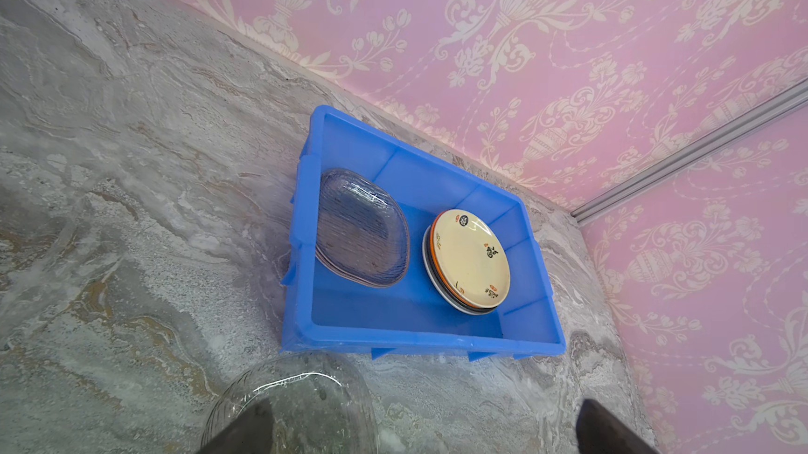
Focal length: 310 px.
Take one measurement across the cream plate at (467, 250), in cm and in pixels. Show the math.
Real size ≈ 15.1 cm
Edge pixels: (448, 210), (491, 307)
Size in pixels = √((491 − 448)² + (307 − 210)²) = 106 px
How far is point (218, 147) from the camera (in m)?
0.36
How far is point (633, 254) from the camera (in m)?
0.84
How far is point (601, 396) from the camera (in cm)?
60.5
